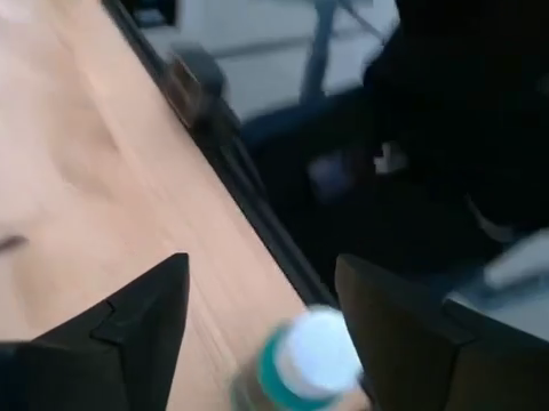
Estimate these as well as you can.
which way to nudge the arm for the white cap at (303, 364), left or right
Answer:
Right
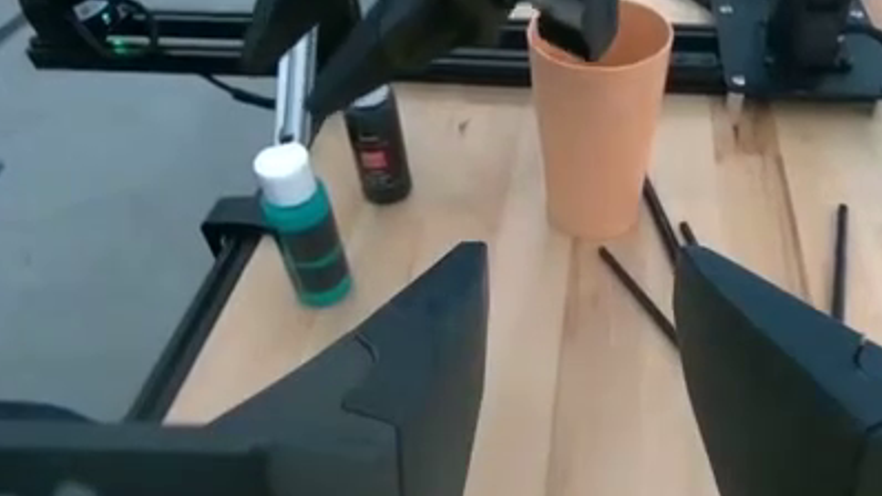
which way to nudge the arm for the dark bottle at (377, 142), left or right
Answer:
Left
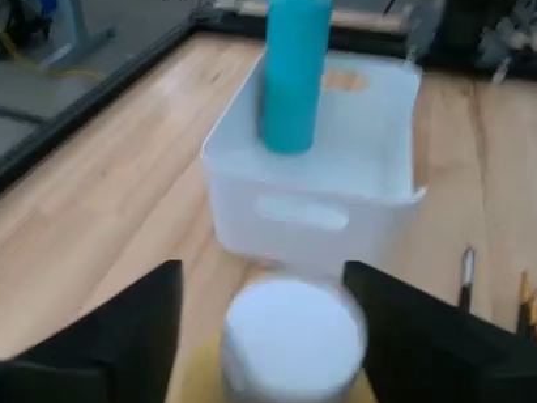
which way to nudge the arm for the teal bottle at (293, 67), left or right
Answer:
Right
